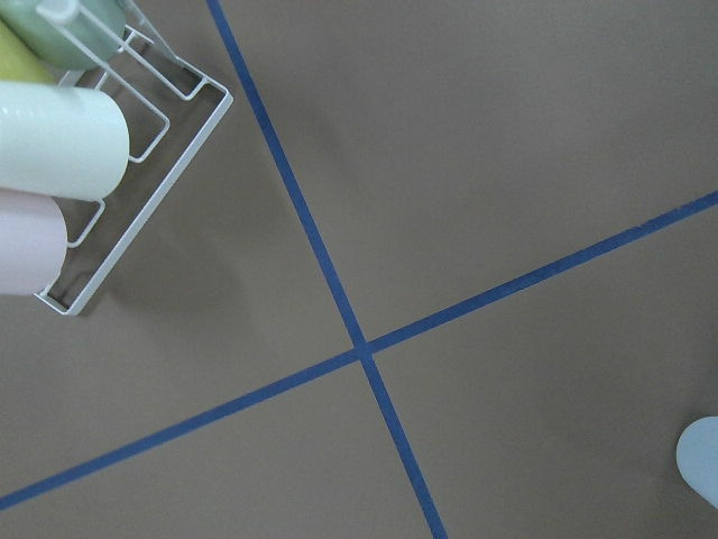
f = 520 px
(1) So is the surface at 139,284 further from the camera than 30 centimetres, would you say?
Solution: Yes.
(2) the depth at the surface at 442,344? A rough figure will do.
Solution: 40 centimetres.
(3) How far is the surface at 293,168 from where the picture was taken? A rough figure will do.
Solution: 43 centimetres.
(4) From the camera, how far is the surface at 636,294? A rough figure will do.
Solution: 40 centimetres.
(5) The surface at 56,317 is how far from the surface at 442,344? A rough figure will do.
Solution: 32 centimetres.
